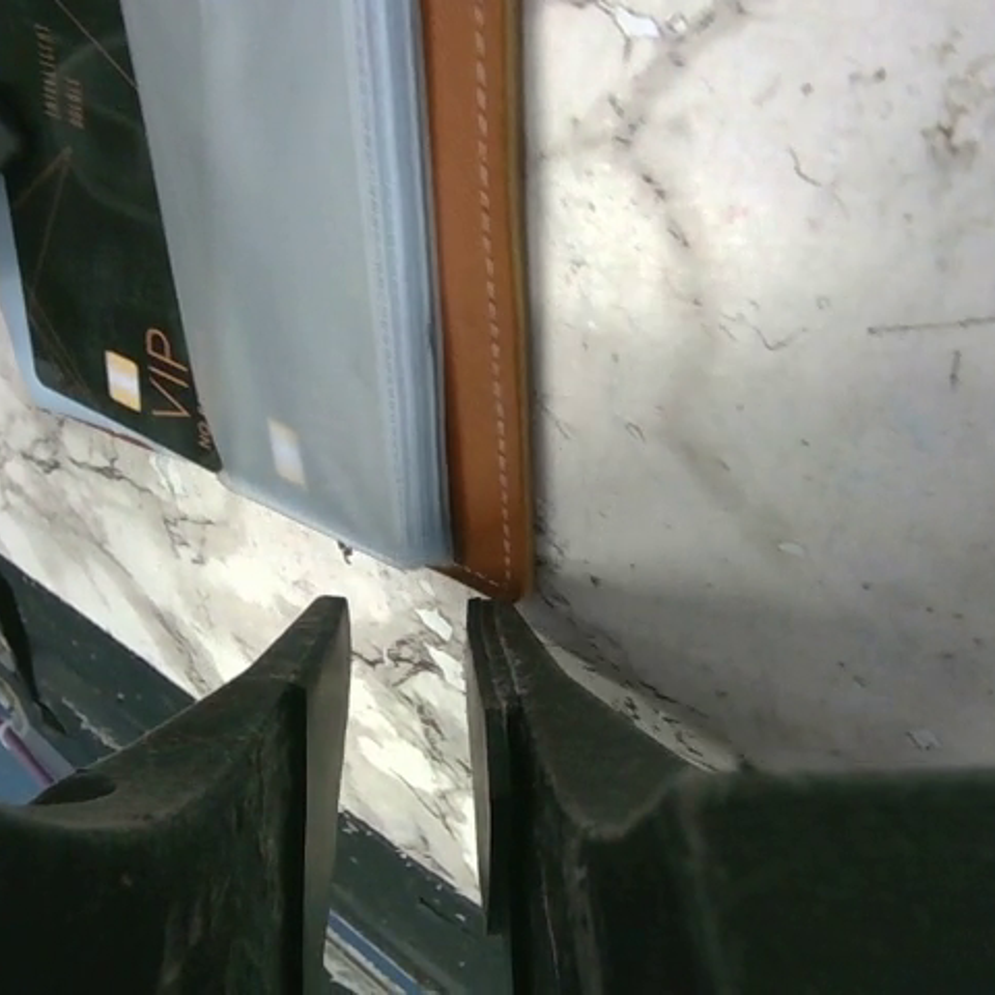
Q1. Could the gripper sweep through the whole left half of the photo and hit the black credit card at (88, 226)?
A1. Yes.

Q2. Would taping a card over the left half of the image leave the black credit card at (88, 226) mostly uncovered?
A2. No.

